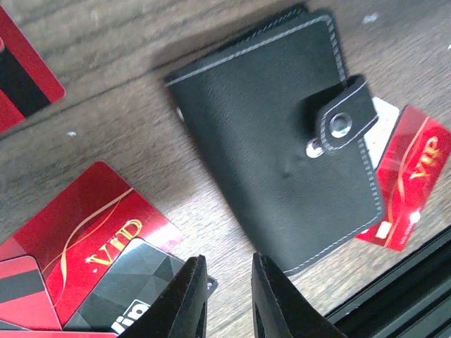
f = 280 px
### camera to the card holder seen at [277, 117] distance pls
0.116 m.

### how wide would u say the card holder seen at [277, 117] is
0.079 m.

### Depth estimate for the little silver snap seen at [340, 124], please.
0.116 m.

